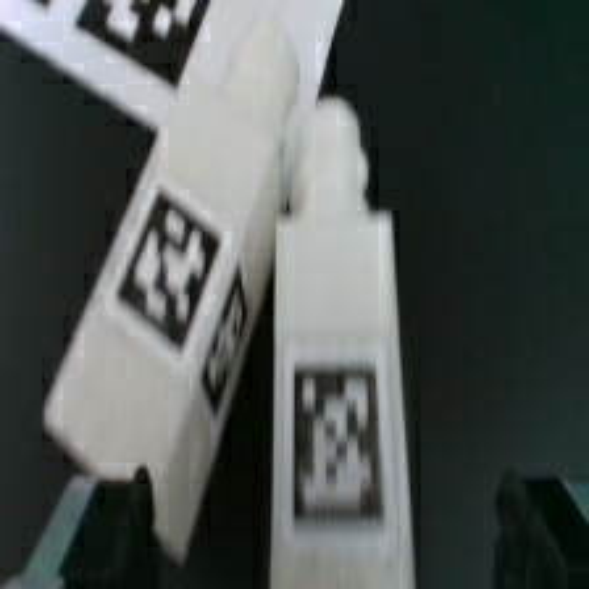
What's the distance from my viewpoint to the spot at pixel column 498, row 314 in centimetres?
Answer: roughly 13.4 cm
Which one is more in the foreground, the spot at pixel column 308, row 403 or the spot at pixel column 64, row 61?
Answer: the spot at pixel column 308, row 403
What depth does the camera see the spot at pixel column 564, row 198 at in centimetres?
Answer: roughly 14.4 cm
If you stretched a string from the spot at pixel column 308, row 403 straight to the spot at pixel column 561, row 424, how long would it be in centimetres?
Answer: roughly 8.3 cm
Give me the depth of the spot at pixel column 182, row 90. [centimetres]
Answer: roughly 12.0 cm
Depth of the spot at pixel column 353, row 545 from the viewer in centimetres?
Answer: roughly 8.9 cm
